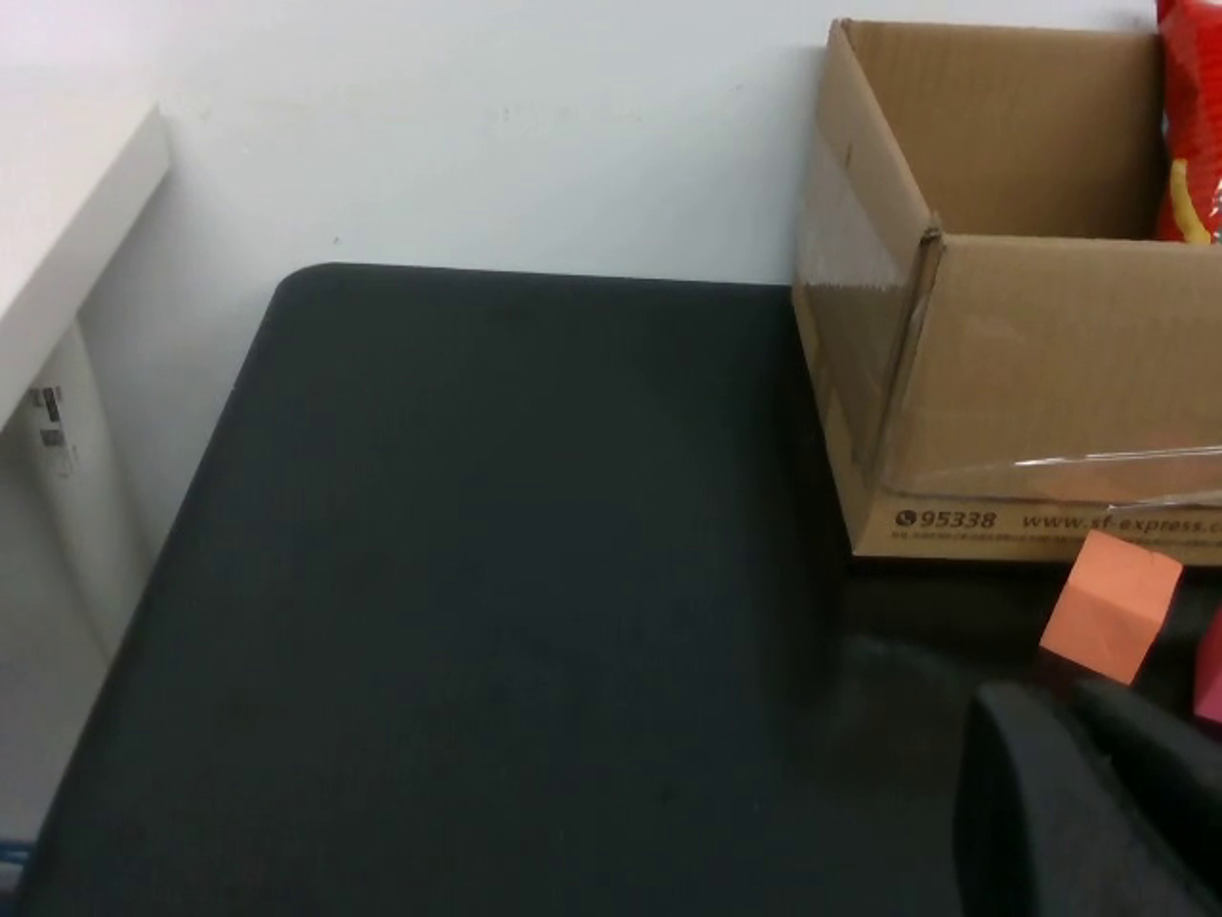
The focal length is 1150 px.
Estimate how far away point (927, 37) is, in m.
0.532
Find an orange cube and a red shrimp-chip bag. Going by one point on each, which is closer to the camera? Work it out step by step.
Orange cube: pixel (1114, 606), depth ≈ 41.7 cm
Red shrimp-chip bag: pixel (1190, 211), depth ≈ 51.0 cm
Compare the depths: 41.7 < 51.0
Closer to the camera: orange cube
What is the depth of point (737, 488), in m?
0.503
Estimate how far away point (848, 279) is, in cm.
48.7
